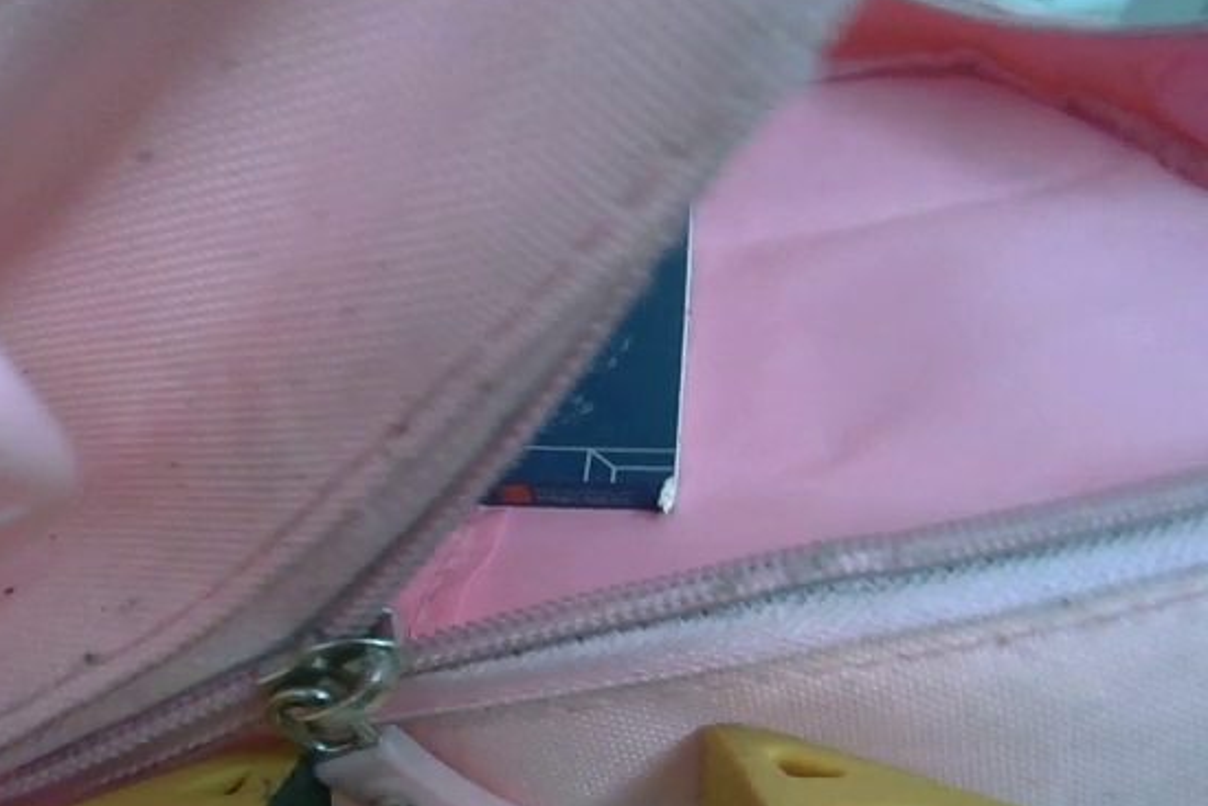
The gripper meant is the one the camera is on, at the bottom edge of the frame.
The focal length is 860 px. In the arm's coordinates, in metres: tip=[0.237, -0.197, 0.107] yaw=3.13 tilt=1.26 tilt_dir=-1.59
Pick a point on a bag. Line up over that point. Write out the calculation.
Bag: at (297, 264)
Where the gripper would land: (503, 768)
Offset right in the image ≈ -0.018 m
Offset up in the image ≈ 0.017 m
Image right, in the arm's axes = (cos(yaw), sin(yaw)) = (cos(3.13), sin(3.13)) = (-1.000, 0.012)
Image up, in the arm's axes = (-sin(yaw), cos(yaw)) = (-0.012, -1.000)
Move = offset right × image right + offset up × image up = -0.018 × (-1.000, 0.012) + 0.017 × (-0.012, -1.000) = (0.018, -0.017) m
New position = tip + move = (0.237, -0.197) + (0.018, -0.017) = (0.255, -0.214) m
Length of the move = √(0.018² + (-0.017)²) = 0.025 m
Lined up already (within 0.02 m)? 0.025 ≥ 0.02, so no
